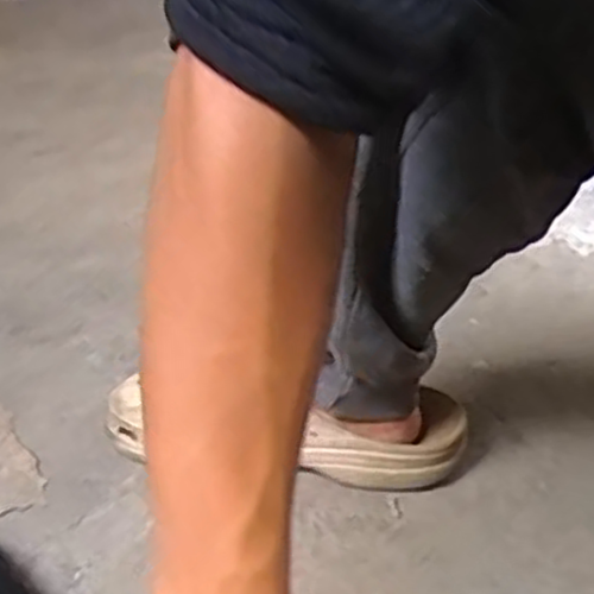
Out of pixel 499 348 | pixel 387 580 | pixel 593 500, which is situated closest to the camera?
pixel 387 580

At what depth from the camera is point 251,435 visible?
0.284m

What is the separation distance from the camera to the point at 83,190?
47.72 inches

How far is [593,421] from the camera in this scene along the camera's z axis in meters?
0.668

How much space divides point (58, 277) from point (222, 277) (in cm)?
72.5

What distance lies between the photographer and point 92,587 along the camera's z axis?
21.34 inches

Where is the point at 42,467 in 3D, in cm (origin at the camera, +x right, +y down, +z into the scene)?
(-18.7, 12.5, 64.8)

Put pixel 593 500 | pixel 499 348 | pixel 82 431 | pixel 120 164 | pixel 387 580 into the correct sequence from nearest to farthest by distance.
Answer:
pixel 387 580 → pixel 593 500 → pixel 82 431 → pixel 499 348 → pixel 120 164

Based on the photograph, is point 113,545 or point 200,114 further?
point 113,545

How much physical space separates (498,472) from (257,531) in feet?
1.205

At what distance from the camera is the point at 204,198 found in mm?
274

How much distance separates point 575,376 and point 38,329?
0.495 meters

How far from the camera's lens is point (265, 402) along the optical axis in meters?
0.285

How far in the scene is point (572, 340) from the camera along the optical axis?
2.587ft

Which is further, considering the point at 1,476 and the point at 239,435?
the point at 1,476

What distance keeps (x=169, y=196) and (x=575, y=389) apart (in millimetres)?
512

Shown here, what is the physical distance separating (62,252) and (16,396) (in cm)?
33.1

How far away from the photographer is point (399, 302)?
49.5cm

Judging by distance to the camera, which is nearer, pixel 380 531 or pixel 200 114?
pixel 200 114

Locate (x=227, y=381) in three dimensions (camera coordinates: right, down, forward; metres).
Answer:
(-0.022, 0.027, 0.283)

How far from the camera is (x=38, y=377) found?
30.05 inches

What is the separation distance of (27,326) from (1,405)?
0.473ft

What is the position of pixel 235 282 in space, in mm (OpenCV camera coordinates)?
(-19, -5, 278)
